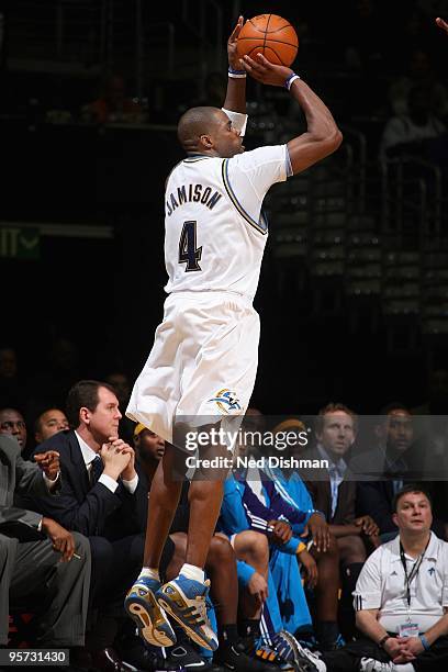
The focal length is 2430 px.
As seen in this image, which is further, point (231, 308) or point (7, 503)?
point (7, 503)

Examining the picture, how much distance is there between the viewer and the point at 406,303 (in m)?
25.0

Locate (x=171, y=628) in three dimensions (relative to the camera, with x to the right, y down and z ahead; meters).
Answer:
(-0.26, 1.43, 11.89)

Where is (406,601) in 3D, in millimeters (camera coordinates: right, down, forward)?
(1212, 1759, 16090)

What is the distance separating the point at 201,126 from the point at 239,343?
1.16m

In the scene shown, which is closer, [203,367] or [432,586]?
[203,367]

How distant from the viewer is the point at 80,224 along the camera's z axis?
83.3 feet

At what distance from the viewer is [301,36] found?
3001 cm

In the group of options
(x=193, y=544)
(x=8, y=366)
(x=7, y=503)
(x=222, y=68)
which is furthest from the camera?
(x=222, y=68)

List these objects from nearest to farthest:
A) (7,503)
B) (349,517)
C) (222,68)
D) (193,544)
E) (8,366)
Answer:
(193,544) → (7,503) → (349,517) → (8,366) → (222,68)

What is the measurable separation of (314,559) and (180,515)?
123 cm

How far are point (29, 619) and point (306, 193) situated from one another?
11.3 m

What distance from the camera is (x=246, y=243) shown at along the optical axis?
39.5 feet

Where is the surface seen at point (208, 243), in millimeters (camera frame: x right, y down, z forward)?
(-79, -458, 11975)

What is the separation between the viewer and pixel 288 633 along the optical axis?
1572 centimetres

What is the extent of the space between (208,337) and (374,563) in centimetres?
479

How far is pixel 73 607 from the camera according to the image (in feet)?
46.5

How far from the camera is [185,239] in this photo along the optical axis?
1212cm

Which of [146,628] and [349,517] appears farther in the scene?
[349,517]

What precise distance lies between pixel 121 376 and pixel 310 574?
4.34 metres

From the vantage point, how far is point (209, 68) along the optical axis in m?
29.4

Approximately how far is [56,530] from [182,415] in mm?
2664

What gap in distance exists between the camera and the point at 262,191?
1194 cm
